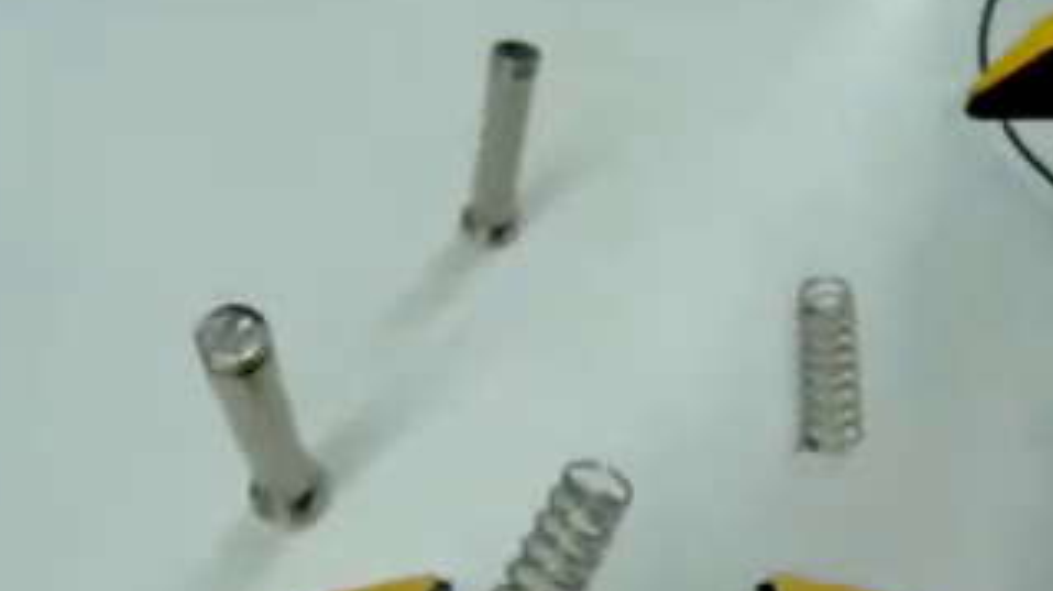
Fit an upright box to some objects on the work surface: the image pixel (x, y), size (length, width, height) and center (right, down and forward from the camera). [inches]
1. metal bolt: [236, 348], [0.5, 0.5, 2.3], [-1.8, 1.0, 4.6] in

